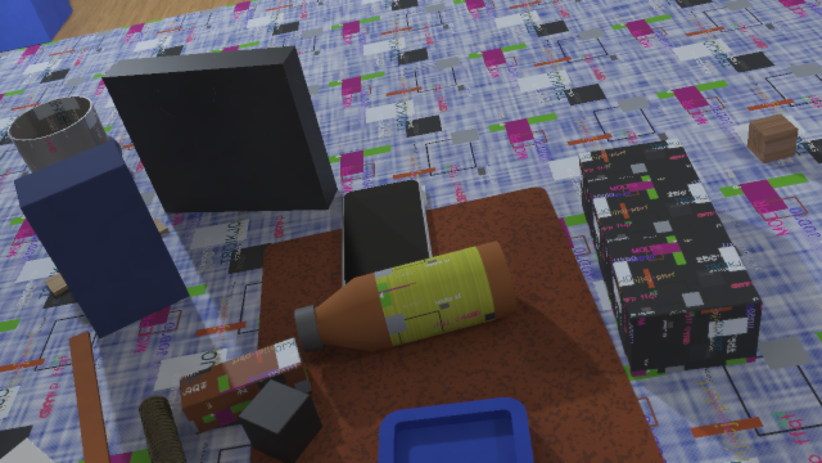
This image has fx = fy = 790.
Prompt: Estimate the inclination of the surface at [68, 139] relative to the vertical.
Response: 1°

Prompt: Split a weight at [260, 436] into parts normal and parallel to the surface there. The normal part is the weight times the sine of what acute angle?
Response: 0°

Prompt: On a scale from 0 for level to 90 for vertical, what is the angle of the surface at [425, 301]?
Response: 52°

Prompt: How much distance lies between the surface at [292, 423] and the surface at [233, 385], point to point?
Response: 5.6 centimetres

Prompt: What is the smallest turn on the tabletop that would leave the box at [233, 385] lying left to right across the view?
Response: 17°

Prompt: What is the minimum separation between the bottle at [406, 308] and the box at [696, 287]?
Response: 6.3 centimetres

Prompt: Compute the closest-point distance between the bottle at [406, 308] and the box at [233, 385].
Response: 0.3 centimetres

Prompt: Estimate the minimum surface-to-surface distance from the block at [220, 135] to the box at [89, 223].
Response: 7.6 centimetres

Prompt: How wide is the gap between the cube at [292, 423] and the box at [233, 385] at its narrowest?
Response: 0.6 centimetres

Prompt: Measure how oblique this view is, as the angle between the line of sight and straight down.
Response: 53°

